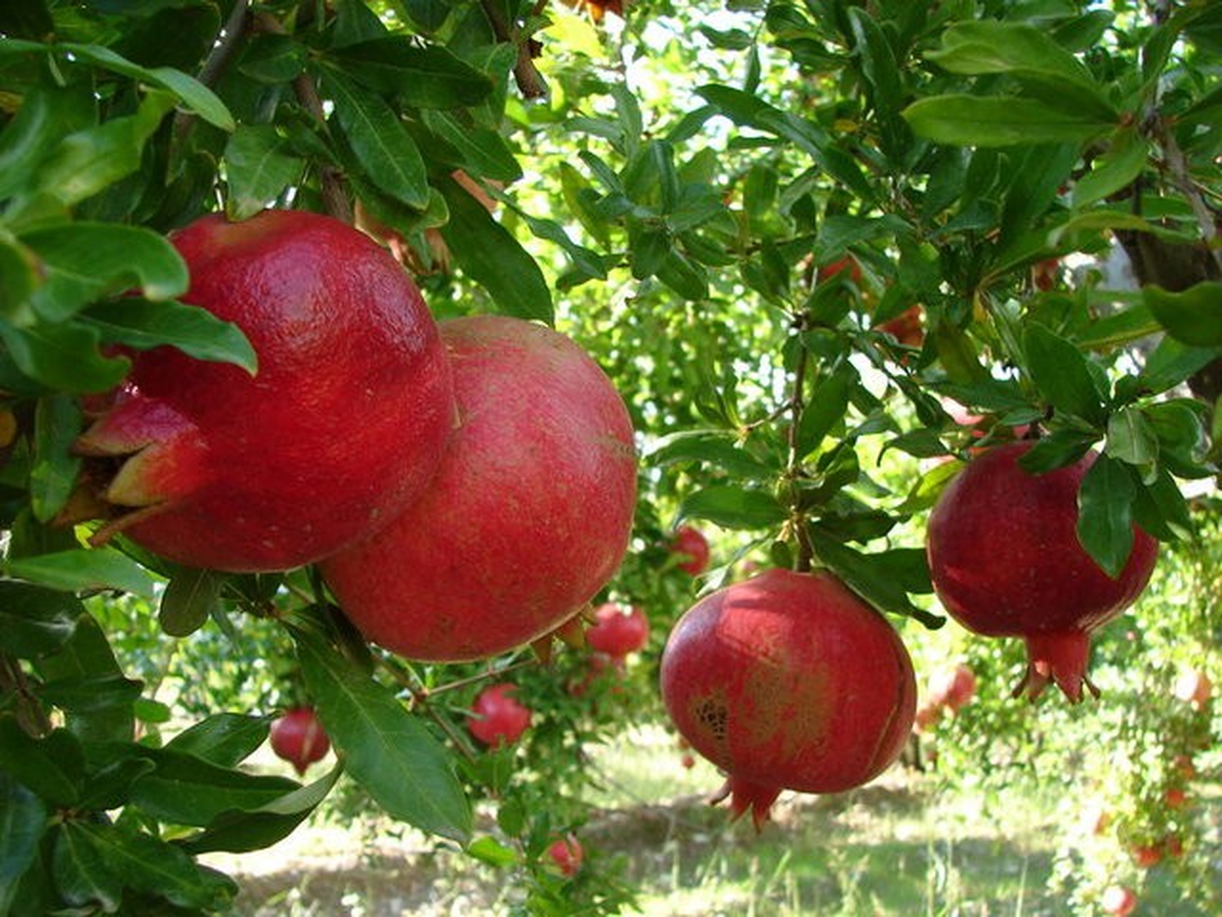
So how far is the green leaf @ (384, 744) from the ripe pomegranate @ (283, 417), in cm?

Roughly 11.7cm.

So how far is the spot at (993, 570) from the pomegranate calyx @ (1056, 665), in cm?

Roughly 5.6cm.

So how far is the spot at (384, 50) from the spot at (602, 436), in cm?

Roughly 12.1cm.

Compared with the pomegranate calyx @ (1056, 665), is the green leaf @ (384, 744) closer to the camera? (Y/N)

Y

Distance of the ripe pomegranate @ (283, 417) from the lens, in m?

0.462m or so.

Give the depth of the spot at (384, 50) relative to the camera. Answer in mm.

Depth: 545mm.

